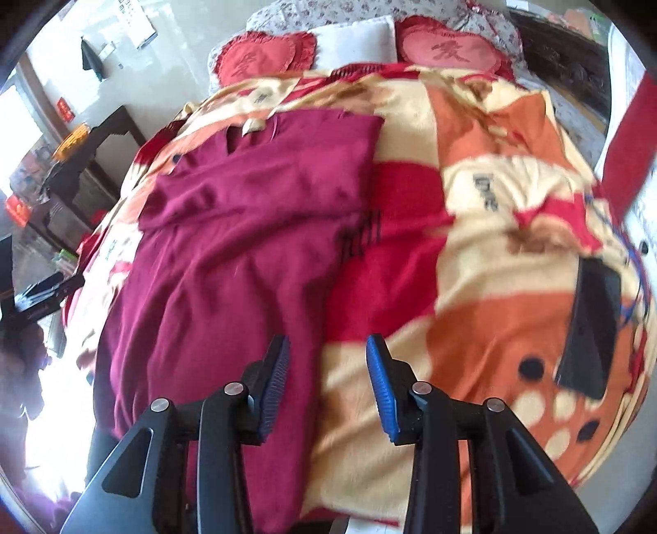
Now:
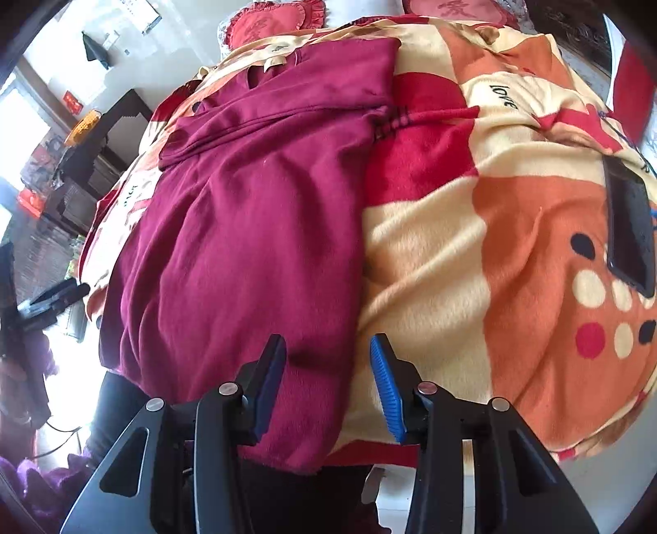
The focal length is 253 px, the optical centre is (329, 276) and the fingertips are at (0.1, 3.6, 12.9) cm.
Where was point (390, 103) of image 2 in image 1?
[363, 209]
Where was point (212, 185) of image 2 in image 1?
[188, 285]
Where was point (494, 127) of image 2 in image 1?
[467, 242]
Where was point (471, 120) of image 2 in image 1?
[443, 234]
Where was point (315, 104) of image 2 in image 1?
[285, 206]
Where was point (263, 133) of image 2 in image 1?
[235, 229]
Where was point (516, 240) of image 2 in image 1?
[461, 377]
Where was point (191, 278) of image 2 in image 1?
[176, 377]
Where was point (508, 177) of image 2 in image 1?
[469, 305]
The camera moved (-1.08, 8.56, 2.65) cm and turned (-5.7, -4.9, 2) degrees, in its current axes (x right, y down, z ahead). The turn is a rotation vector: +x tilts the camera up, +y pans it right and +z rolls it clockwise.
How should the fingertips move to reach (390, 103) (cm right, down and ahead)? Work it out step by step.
Match in image 1: (363, 209)
Lens distortion: too large to triangulate
Estimated depth: about 21.1 cm
Right of the camera: about 6.3 cm
Down from the camera: about -17.7 cm
Offset = (right, down, depth) - fingertips = (6.3, -17.7, 21.1) - (0.1, 3.6, 12.9) = (6.2, -21.3, 8.2) cm
Is that point where the fingertips would close? no
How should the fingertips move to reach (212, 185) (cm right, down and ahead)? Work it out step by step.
Match in image 1: (188, 285)
Lens distortion: too large to triangulate
Estimated depth: about 23.8 cm
Right of the camera: about -12.5 cm
Down from the camera: about -9.7 cm
Offset = (right, down, depth) - fingertips = (-12.5, -9.7, 23.8) - (0.1, 3.6, 12.9) = (-12.6, -13.3, 10.9) cm
Is that point where the fingertips would close? no
